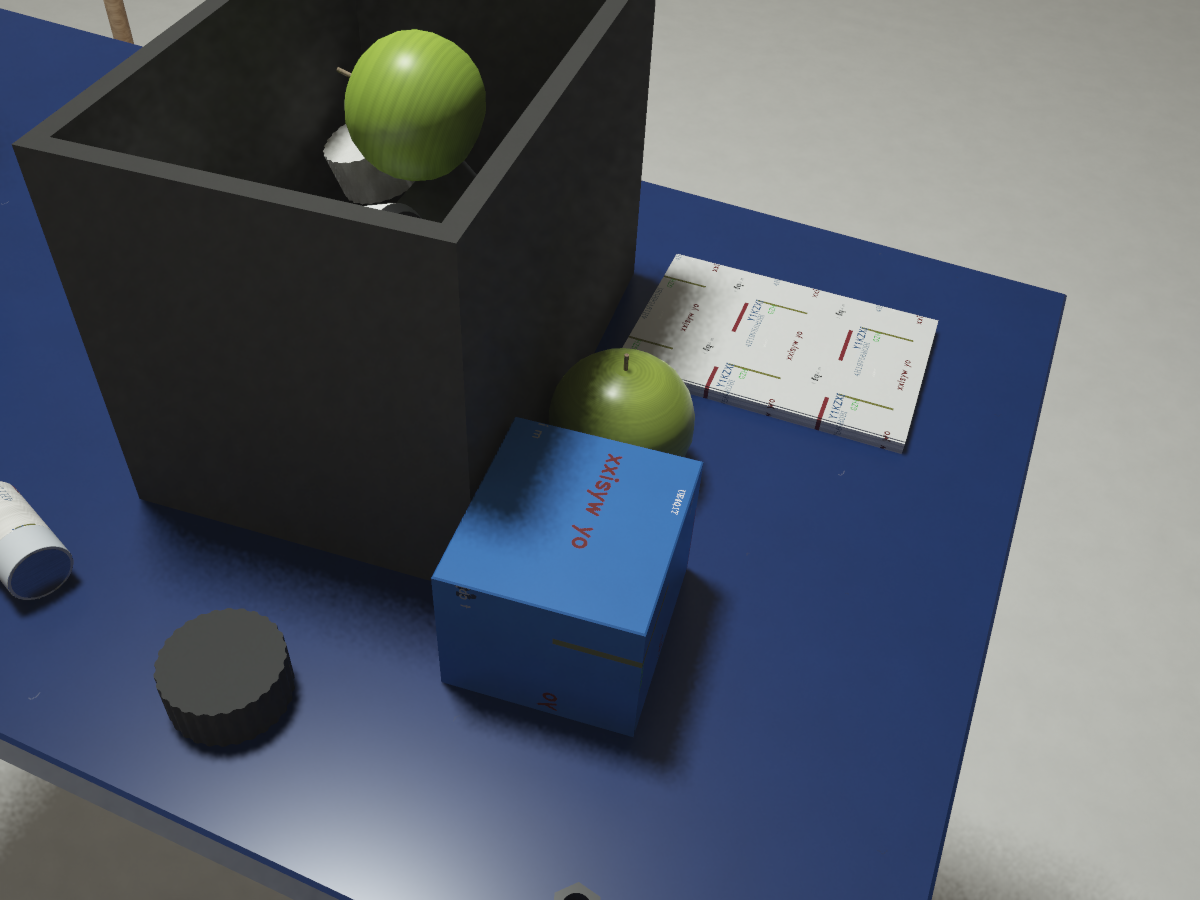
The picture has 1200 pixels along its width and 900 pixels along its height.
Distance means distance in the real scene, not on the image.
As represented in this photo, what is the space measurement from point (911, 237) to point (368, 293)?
214.3 centimetres

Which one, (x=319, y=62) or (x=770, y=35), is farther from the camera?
(x=770, y=35)

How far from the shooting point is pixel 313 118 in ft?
2.27

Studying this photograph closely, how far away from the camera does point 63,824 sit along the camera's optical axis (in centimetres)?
142.7

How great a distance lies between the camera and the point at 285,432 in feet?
1.81

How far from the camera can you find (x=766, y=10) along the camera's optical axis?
10.513 ft

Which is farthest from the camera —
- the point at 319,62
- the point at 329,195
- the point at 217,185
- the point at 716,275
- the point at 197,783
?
the point at 716,275

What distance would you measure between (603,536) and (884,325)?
0.33 meters

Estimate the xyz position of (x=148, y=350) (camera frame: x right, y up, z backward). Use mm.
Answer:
(-215, 47, -540)

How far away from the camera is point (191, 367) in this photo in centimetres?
53.9

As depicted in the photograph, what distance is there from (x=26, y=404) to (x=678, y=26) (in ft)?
8.98

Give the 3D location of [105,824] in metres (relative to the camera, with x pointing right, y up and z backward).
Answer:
(-0.623, -0.472, -1.430)

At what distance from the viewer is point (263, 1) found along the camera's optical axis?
2.002 ft

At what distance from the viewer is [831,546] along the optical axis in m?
0.63

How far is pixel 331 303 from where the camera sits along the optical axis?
0.48 m

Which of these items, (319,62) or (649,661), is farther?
(319,62)

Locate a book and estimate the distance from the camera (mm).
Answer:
(788,350), 731 mm

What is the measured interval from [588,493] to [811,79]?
263.7 cm

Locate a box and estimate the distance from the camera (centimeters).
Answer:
(566, 574), 50.1 centimeters
